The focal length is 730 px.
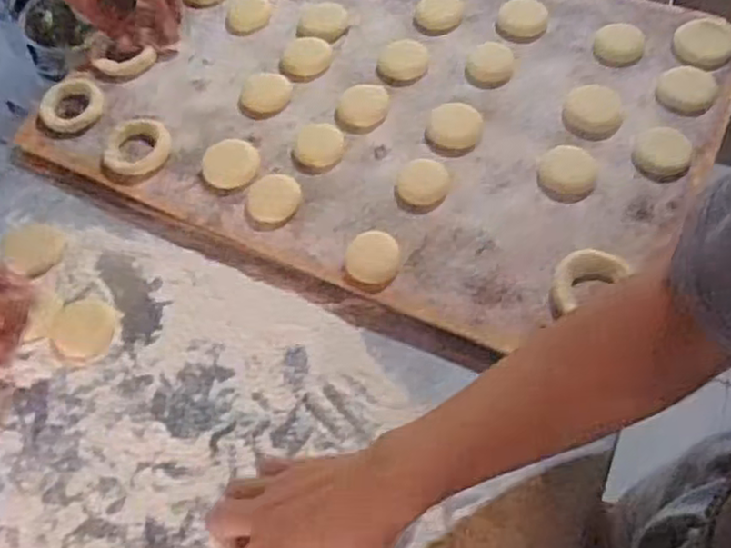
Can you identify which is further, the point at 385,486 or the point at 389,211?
the point at 389,211

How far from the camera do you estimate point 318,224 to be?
63.5 centimetres

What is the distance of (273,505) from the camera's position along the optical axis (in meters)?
0.443

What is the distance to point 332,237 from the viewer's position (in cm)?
62.9

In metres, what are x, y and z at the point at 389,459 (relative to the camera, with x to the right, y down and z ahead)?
(0.015, 0.111, 0.439)

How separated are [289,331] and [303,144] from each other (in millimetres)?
178

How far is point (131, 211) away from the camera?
2.235ft

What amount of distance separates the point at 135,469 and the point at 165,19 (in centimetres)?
46.2

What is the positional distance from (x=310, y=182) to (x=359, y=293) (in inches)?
4.63

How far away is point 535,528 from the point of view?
0.494 metres

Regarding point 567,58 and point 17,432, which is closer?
point 17,432

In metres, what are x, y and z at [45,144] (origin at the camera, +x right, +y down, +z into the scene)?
(-0.314, -0.128, 0.714)

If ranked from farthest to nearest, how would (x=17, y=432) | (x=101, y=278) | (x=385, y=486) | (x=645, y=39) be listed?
(x=645, y=39)
(x=101, y=278)
(x=17, y=432)
(x=385, y=486)

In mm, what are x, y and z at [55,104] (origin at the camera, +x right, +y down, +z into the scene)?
(-306, -167, 716)

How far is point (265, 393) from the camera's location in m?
0.581

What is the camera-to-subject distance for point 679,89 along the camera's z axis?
0.676 meters

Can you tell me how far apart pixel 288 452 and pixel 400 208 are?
227 mm

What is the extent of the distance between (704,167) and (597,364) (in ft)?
0.914

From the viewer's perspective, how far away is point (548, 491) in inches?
19.93

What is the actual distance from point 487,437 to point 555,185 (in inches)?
10.89

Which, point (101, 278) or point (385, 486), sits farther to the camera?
point (101, 278)

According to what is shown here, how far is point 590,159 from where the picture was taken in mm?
640

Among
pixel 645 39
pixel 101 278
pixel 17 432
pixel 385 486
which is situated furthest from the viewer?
pixel 645 39
